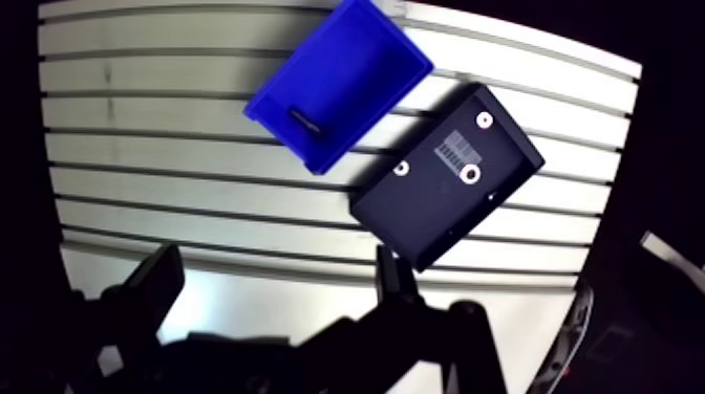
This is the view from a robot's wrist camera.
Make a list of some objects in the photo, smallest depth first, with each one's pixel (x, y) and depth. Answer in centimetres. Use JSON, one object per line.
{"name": "blue plastic bin", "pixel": [357, 65], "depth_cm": 41.5}
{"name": "white metal ring", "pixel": [485, 119], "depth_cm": 43.4}
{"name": "black plastic box", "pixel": [471, 159], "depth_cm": 45.4}
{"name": "white metal ring", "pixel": [470, 174], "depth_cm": 46.1}

